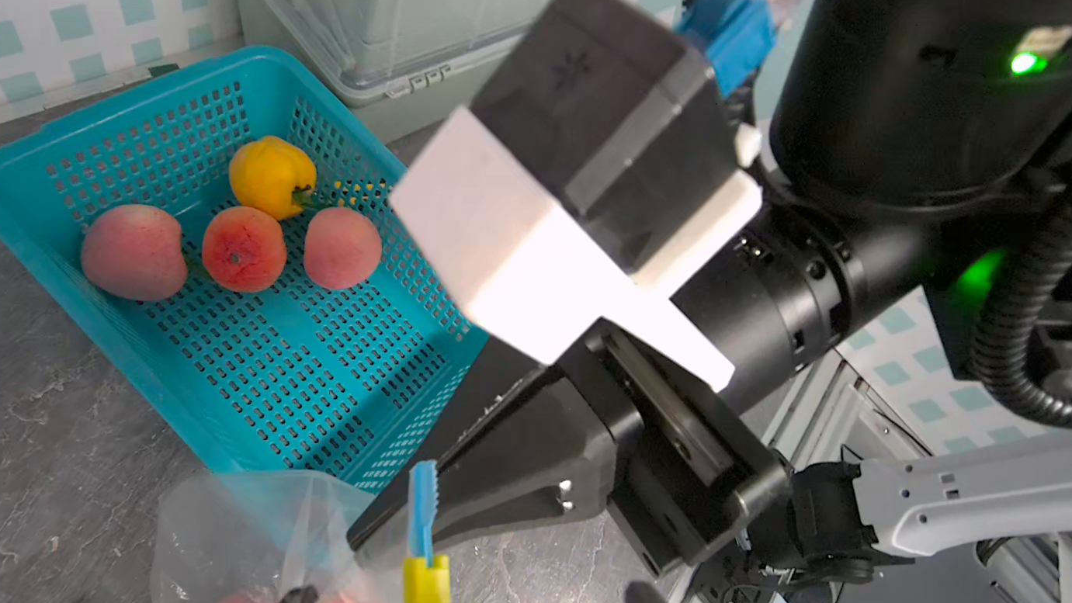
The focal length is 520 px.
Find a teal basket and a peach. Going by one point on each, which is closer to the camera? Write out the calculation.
Teal basket: pixel (298, 375), depth ≈ 46.5 cm
Peach: pixel (132, 258), depth ≈ 40.3 cm
Comparison: 40.3 < 46.5
Closer: peach
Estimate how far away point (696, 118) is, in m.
0.07
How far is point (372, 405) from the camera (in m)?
0.47
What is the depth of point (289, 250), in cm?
50.2
